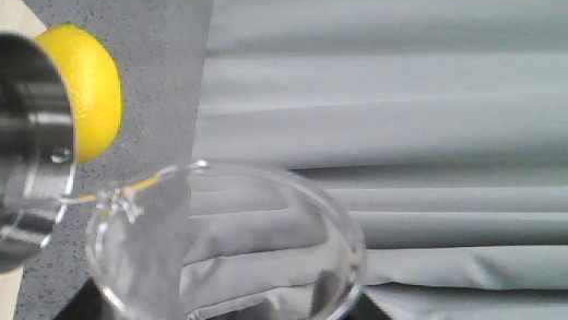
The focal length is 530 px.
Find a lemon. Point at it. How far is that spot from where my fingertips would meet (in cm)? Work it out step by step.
Where the fingertips would meet: pixel (225, 313), depth ≈ 11.7 cm
Lemon: pixel (89, 70), depth ≈ 30.9 cm
Ahead = object depth − fingertip depth = 30.9 − 11.7 = 19.2 cm
Right of the fingertips ≈ -7.8 cm
Down from the fingertips ≈ -8.8 cm
Distance = √(ahead² + right² + down²) = √(19.2² + (-7.8)² + (-8.8)²) = 22.5 cm
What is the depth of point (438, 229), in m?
0.594
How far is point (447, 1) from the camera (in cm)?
72.0
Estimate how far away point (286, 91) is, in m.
0.749
